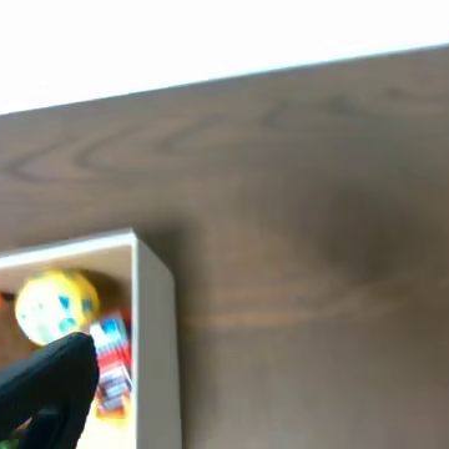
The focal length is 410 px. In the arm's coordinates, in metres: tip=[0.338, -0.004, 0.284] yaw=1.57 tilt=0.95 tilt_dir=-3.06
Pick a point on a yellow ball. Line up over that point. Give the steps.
Yellow ball: at (56, 307)
Where the gripper would land: (324, 430)
Error right in the picture ≈ -0.209 m
Error up in the picture ≈ 0.085 m
Picture right, in the arm's axes = (cos(yaw), sin(yaw)) = (cos(1.57), sin(1.57)) = (0.001, 1.000)
Picture up, in the arm's axes = (-sin(yaw), cos(yaw)) = (-1.000, 0.001)
Move = error right · picture right + error up · picture up = -0.209 · (0.001, 1.000) + 0.085 · (-1.000, 0.001) = (-0.085, -0.209) m
Goal = tip + move = (0.338, -0.004) + (-0.085, -0.209) = (0.253, -0.213) m
Length of the move = √((-0.085)² + (-0.209)²) = 0.226 m
Lined up to begin with (within 0.02 m)? 0.226 ≥ 0.02, so no
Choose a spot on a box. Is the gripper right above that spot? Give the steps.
Box: at (115, 255)
Where the gripper would land: (324, 430)
Error right in the picture ≈ -0.171 m
Error up in the picture ≈ 0.132 m
Picture right, in the arm's axes = (cos(yaw), sin(yaw)) = (cos(1.57), sin(1.57)) = (0.001, 1.000)
Picture up, in the arm's axes = (-sin(yaw), cos(yaw)) = (-1.000, 0.001)
Move = error right · picture right + error up · picture up = -0.171 · (0.001, 1.000) + 0.132 · (-1.000, 0.001) = (-0.132, -0.171) m
Goal = tip + move = (0.338, -0.004) + (-0.132, -0.171) = (0.206, -0.175) m
Length of the move = √((-0.132)² + (-0.171)²) = 0.216 m
Lined up (within 0.02 m)? 0.216 ≥ 0.02, so no
